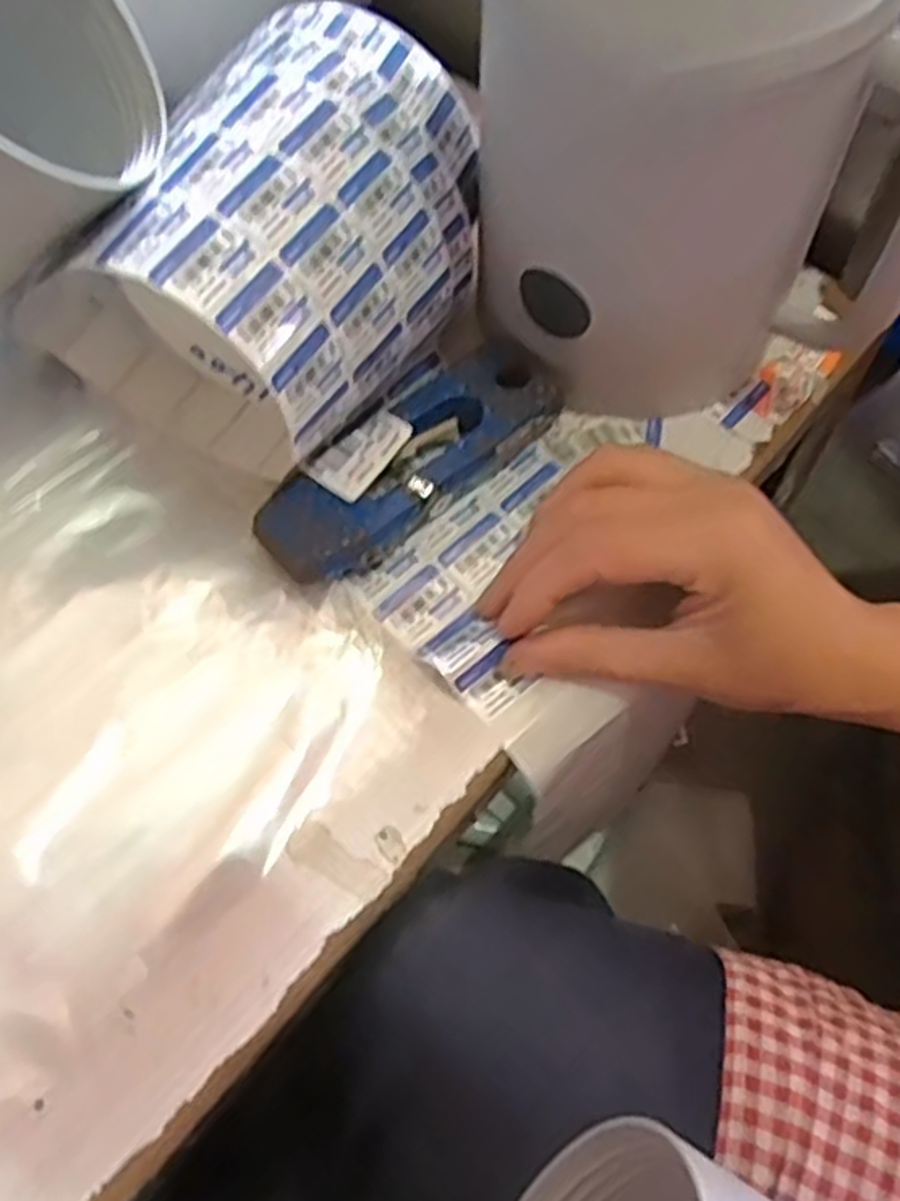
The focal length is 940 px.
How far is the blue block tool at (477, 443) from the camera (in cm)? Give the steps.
Edge pixels: (281, 569), (525, 360)
Physical size across the view ~ 12.8 cm
Size in the image = sqrt((525 - 281)**2 + (569 - 360)**2) = 321 px
Distance = focal length * physical size / size in the image = 940 * 12.8 / 321 = 37.5 cm
